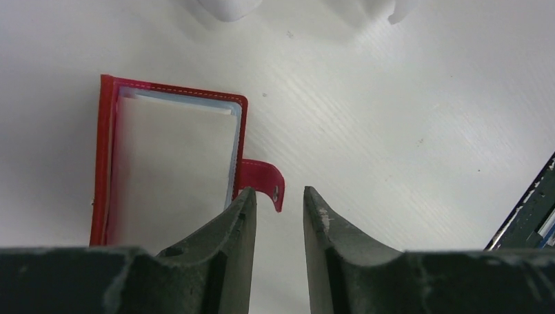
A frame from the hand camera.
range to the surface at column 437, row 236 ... 267 millimetres
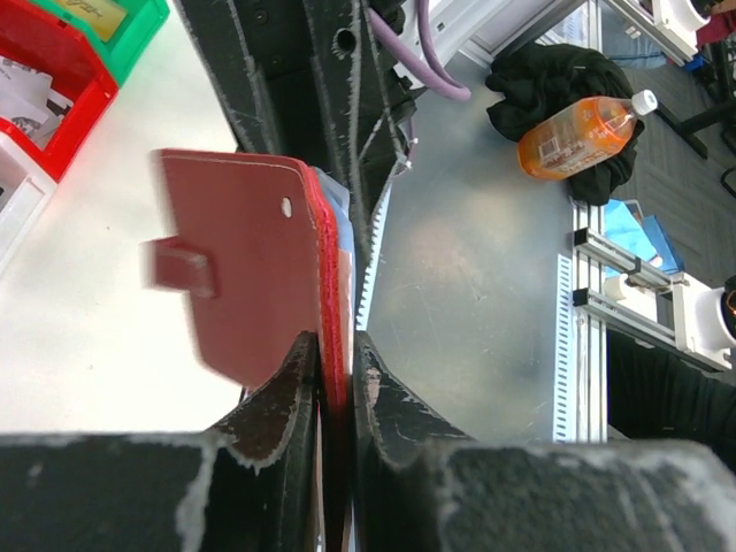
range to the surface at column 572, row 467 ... 34 millimetres
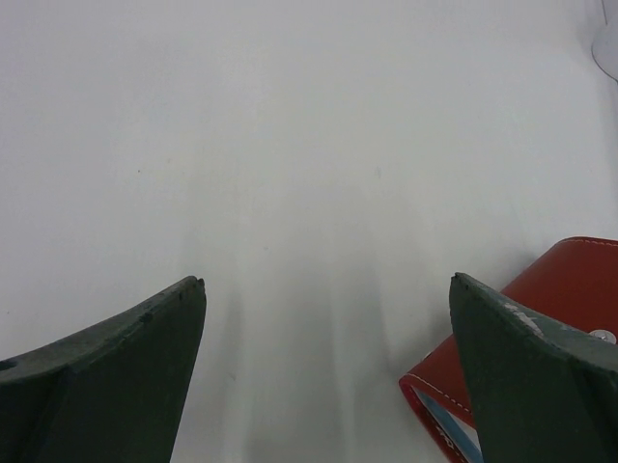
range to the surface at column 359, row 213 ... 222 millimetres
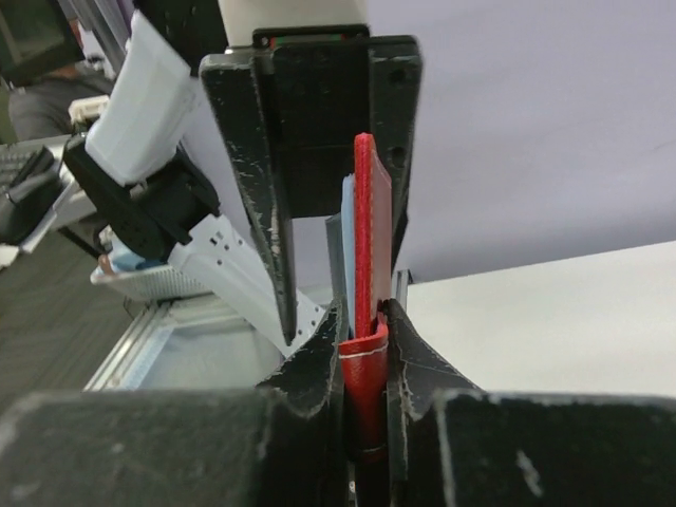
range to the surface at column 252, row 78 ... 177 millimetres
